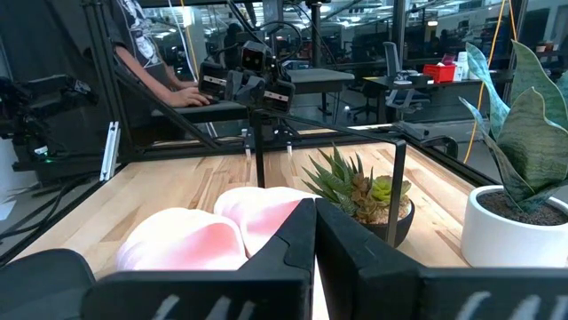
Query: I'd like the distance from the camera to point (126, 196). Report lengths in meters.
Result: 0.564
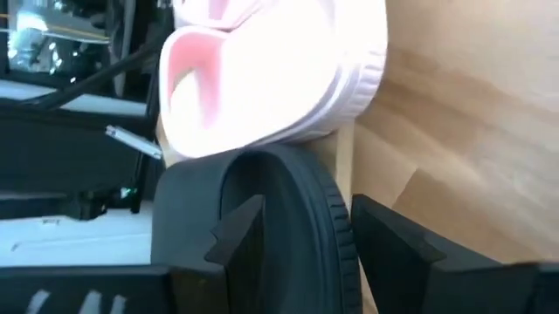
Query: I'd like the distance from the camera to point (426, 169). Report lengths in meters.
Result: 0.155
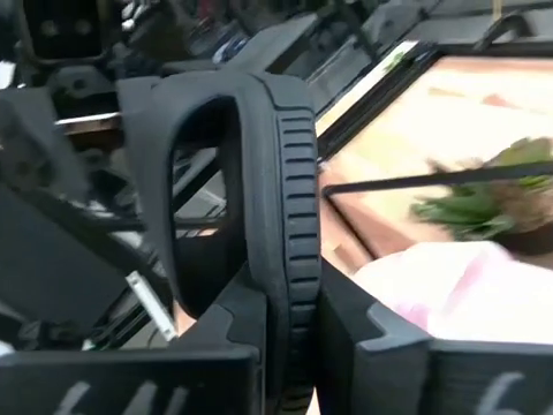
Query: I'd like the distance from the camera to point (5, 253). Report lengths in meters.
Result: 2.649
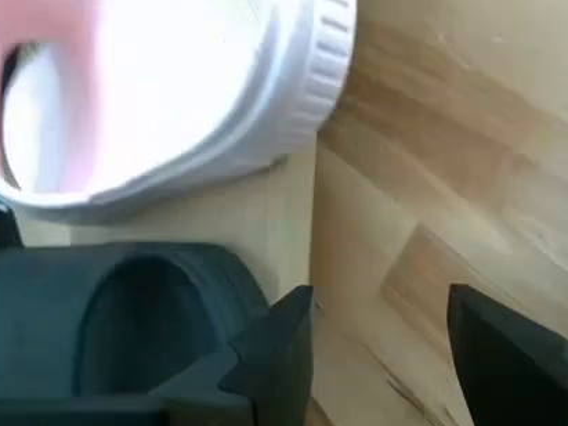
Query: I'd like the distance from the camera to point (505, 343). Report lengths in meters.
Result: 0.071
